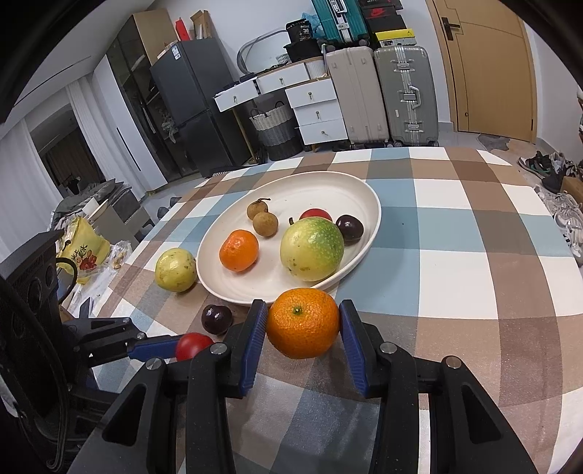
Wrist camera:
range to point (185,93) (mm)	1426
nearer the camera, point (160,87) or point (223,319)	point (223,319)
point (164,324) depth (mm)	205
